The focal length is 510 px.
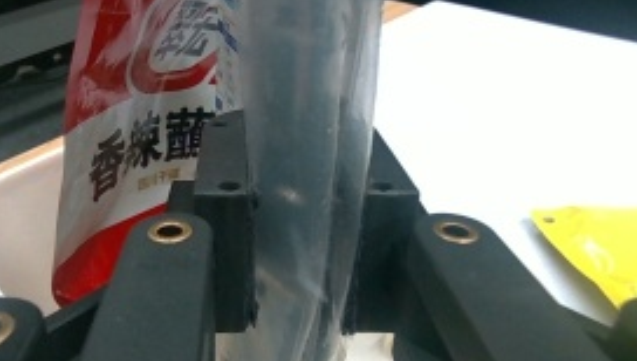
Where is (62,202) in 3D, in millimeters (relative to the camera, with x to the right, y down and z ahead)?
(-90, 8, 168)

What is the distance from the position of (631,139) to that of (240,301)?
0.426 metres

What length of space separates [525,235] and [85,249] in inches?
10.13

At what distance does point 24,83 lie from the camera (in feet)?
6.180

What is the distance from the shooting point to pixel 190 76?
8.97 inches

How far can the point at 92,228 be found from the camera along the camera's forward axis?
0.198 meters

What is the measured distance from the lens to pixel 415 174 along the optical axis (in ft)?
1.237

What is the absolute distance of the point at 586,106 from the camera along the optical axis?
46.4cm

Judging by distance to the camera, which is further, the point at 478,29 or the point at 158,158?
the point at 478,29

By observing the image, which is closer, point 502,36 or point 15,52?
point 502,36

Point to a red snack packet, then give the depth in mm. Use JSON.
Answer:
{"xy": [144, 97], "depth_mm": 204}

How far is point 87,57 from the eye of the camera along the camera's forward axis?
15.7 centimetres

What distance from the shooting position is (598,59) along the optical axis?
54.5cm

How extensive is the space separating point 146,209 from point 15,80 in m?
1.990

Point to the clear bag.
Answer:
(307, 73)

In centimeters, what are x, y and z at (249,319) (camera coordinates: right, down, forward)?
(-1.2, 2.4, 8.8)

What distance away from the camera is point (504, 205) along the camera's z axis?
13.93 inches

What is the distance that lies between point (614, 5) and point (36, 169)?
67.7cm

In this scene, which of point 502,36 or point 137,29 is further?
point 502,36
